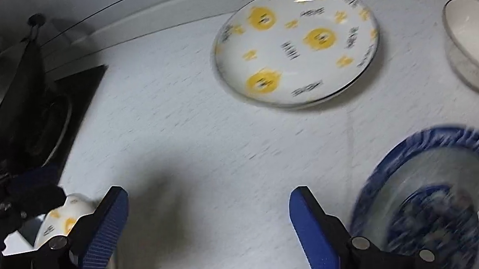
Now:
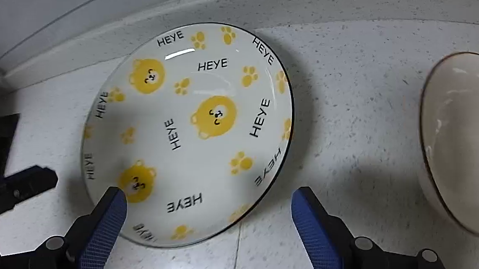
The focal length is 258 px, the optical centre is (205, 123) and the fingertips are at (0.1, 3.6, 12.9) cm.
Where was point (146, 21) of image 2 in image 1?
out of view
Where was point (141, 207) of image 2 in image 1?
[271, 95]
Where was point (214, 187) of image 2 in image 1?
[328, 75]
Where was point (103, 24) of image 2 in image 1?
out of view
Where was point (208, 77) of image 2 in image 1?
[310, 18]
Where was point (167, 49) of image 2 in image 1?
[277, 2]
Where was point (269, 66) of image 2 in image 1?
[355, 9]
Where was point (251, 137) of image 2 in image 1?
[347, 48]
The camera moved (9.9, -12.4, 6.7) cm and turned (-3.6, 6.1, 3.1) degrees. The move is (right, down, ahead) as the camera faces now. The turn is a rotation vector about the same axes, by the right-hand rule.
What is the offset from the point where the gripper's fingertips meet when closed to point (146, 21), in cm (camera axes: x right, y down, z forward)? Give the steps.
Same point in image 1: out of view, so can't triangulate
Depth ≈ 27.0 cm
Right of the camera ≈ -6.6 cm
Down from the camera ≈ -11.5 cm
From the fingertips = (right, down, depth) - fingertips = (-6.6, -11.5, 27.0) - (0.1, 3.6, 12.9) = (-6.7, -15.1, 14.1) cm
Would closing now pinch that exact spot? no
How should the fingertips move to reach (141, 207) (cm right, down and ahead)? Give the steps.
Same point in image 1: (271, 95)
Lens distortion: small
With the camera's turn undone = (271, 95) rotated by (3.6, -6.1, -3.1) degrees = (241, 76)
Shift in y = 76 - 207 = -131 px
Pixels from centre = 76 - 123 = -47 px
Depth = (focal length · move down - pixels from centre · move ahead) / shift = (258 · (-12.4) - (-47) · 6.7) / (-131) = (-3199.2 - (-314.9)) / (-131) = -2884.3 / (-131) = 22.0 cm
Right of the camera ≈ -5.7 cm
Down from the camera ≈ 7.6 cm
From the fingertips = (right, down, depth) - fingertips = (-5.7, 7.6, 22.0) - (0.1, 3.6, 12.9) = (-5.8, 4.0, 9.1) cm
Would closing now pinch that exact spot? no
